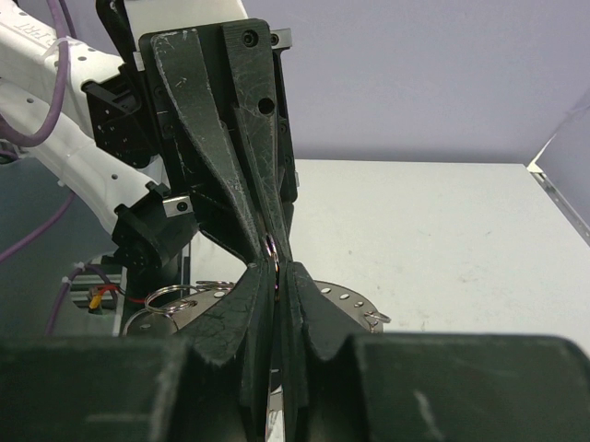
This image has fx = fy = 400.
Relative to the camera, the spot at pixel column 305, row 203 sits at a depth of 69 cm.
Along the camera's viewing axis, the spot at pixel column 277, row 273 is 15 cm out.
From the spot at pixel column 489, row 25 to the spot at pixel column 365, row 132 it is 26 cm.
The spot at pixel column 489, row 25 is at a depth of 64 cm.
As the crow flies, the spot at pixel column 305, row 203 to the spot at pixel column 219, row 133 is 52 cm.
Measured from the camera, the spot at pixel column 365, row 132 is 77 cm away.
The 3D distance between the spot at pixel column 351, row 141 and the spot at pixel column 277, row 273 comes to 66 cm.
